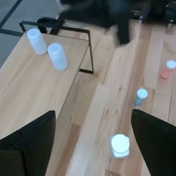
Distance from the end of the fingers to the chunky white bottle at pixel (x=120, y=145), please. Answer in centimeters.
26.7

